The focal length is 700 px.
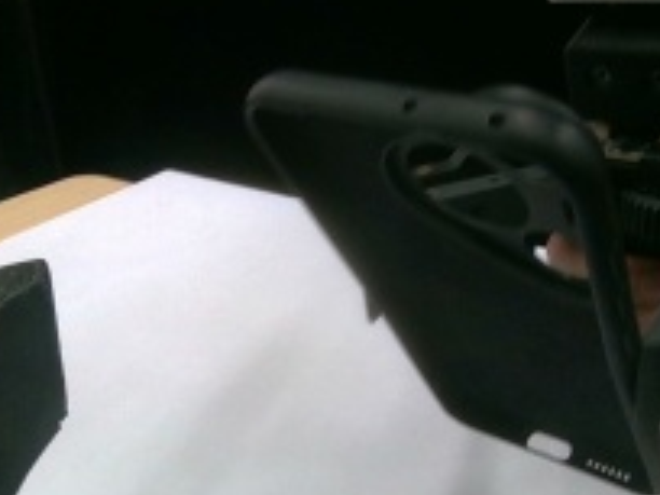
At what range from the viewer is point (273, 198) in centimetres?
61.1

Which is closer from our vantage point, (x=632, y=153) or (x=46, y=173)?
(x=632, y=153)

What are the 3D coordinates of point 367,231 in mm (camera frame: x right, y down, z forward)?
(9, -4, 170)

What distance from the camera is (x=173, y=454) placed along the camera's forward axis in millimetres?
306

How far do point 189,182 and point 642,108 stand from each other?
1.544ft

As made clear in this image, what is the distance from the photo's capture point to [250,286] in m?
0.459

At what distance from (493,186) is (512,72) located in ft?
3.525

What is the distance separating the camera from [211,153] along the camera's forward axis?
1.556m

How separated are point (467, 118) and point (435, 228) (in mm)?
41

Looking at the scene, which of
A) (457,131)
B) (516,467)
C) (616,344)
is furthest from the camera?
(516,467)

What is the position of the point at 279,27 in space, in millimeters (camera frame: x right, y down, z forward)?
(-99, -436, 1379)

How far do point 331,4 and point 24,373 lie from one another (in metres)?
1.326

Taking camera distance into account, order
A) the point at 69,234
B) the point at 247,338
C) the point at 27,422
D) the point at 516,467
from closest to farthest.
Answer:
the point at 27,422 → the point at 516,467 → the point at 247,338 → the point at 69,234

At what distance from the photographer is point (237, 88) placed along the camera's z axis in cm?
147.0

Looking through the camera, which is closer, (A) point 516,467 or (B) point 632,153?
(B) point 632,153

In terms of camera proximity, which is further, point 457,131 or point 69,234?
point 69,234

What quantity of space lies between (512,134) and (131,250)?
16.44 inches

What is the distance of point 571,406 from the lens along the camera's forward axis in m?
0.195

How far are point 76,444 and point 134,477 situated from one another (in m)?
0.035

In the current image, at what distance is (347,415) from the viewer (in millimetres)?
340

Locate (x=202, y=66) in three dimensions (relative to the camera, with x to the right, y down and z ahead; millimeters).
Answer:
(-272, -387, 1484)

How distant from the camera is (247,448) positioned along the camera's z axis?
0.313 meters

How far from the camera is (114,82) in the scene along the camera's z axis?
1594mm
